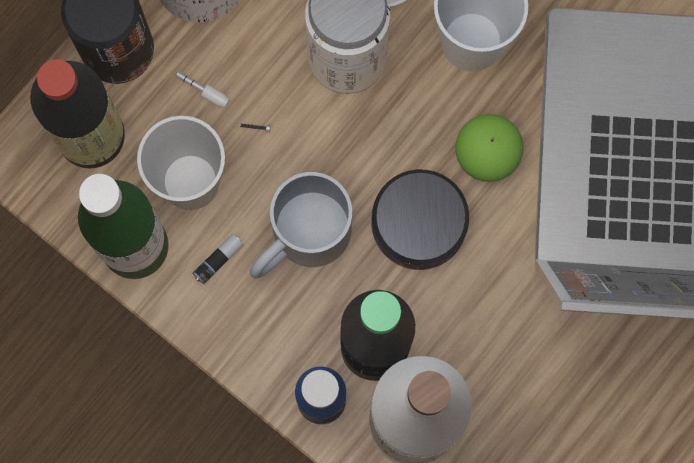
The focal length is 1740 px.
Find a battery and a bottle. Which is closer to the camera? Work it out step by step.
Battery: at (217, 259), depth ≈ 153.0 cm
Bottle: at (418, 410), depth ≈ 122.0 cm
Comparison: 122.0 < 153.0
Closer to the camera: bottle
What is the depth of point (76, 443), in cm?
222.4
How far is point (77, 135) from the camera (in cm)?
143.9
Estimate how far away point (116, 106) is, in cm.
156.9
